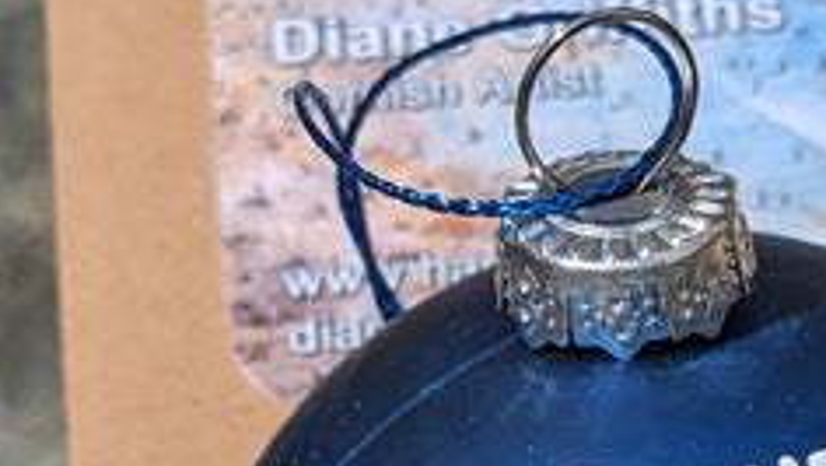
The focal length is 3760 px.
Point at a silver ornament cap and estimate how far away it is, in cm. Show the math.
Location: (621, 233)
Endpoints: (617, 355), (624, 8)
Size in the image = sqrt((624 - 617)^2 + (355 - 8)^2) = 347 px
True size ≈ 2.6 cm
Distance = focal length * true size / size in the image = 3760 * 2.6 / 347 = 28.2 cm
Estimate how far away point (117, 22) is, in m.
0.38
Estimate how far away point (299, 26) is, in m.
0.38
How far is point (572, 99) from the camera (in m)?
0.37
